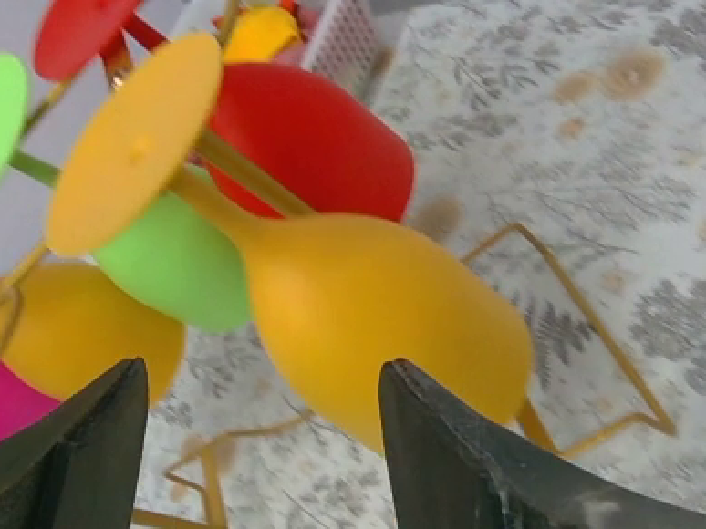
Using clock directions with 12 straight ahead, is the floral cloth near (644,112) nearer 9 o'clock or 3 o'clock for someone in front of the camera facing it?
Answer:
9 o'clock.
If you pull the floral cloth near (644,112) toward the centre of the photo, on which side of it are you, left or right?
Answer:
Left.
